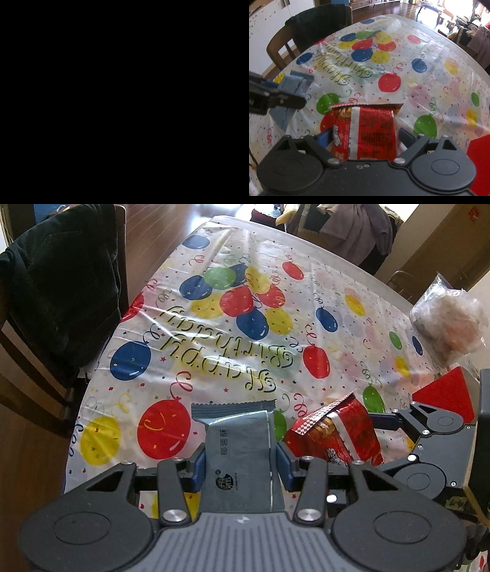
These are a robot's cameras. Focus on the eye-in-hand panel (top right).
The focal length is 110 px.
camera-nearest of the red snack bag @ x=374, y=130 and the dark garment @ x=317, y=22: red snack bag
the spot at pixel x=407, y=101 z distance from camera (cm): 17.9
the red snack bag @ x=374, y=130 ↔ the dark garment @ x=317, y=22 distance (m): 0.517
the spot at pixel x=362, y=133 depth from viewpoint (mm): 127
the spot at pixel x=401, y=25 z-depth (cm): 30.1
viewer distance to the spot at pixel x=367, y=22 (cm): 30.3
